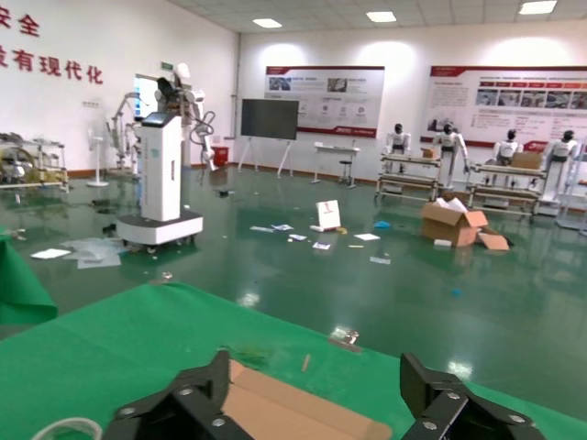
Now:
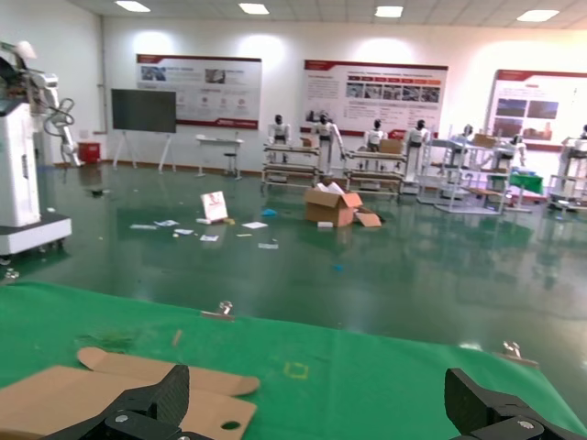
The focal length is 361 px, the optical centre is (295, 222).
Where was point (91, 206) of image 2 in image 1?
[218, 206]
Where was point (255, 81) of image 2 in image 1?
[376, 89]
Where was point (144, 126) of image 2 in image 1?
[268, 132]
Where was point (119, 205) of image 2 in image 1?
[240, 206]
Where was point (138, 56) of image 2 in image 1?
[267, 68]
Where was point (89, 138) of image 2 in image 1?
[220, 143]
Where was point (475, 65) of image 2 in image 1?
out of view
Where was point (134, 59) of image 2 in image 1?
[264, 71]
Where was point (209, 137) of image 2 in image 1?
[327, 144]
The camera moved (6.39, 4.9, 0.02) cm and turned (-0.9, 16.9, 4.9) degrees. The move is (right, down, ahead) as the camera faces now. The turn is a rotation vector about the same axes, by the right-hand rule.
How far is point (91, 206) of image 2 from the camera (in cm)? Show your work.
In image 1: (218, 206)
Lens distortion: small
Without the rotation = (218, 206) rotated by (0.9, -16.9, -4.9) degrees = (94, 210)
Disparity in y = 210 - 206 = 4 px, too small to triangulate
Estimated depth ~ 462.1 cm
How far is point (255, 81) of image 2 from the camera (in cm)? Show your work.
In image 1: (376, 89)
Lens distortion: small
Without the rotation = (376, 89) rotated by (0.9, -16.9, -4.9) degrees = (257, 83)
Disparity in x = 257 - 255 = 2 px, too small to triangulate
Estimated depth ~ 765.8 cm
